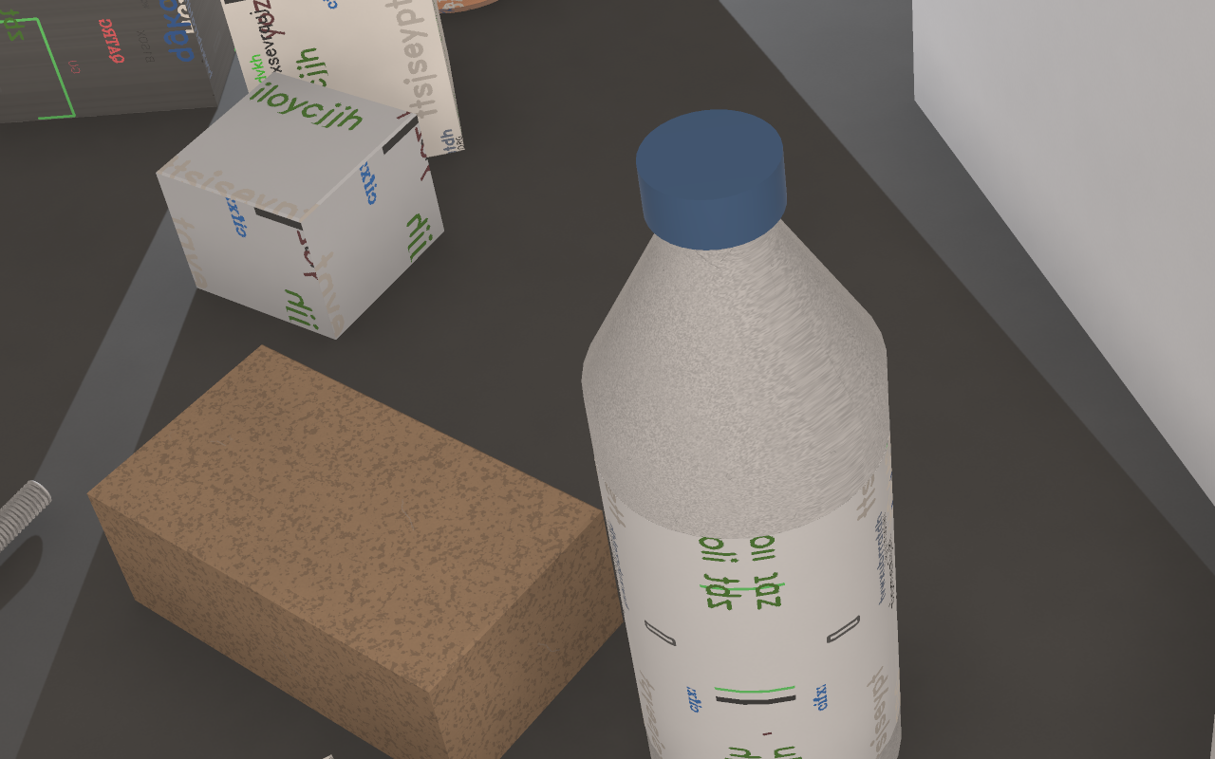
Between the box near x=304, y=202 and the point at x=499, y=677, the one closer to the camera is the point at x=499, y=677.
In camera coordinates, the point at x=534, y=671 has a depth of 0.54 m.
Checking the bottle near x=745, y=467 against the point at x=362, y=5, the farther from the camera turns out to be the point at x=362, y=5.
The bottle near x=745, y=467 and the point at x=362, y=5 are 0.34 m apart.
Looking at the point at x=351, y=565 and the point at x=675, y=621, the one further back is the point at x=351, y=565.
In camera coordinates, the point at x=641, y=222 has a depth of 0.70 m.
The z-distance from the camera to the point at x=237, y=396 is 0.58 m.
